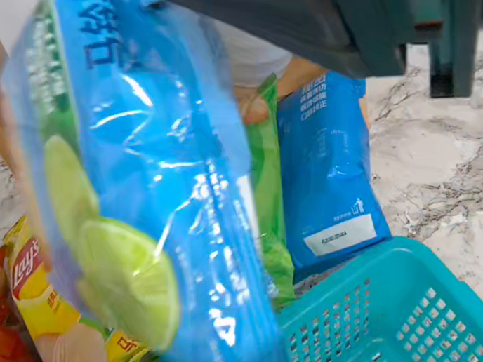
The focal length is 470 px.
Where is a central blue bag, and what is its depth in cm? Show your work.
Pixel: (139, 151)
Endpoints: (36, 212), (251, 163)
Span in the image = √((251 − 36)² + (212 − 163)²) = 221 px
Physical span ≈ 6.8 cm
Distance from the camera = focal length × physical span ÷ span in the image = 470 × 6.8 ÷ 221 = 14.5 cm
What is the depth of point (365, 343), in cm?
43.6
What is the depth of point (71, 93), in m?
0.132
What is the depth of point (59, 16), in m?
0.133
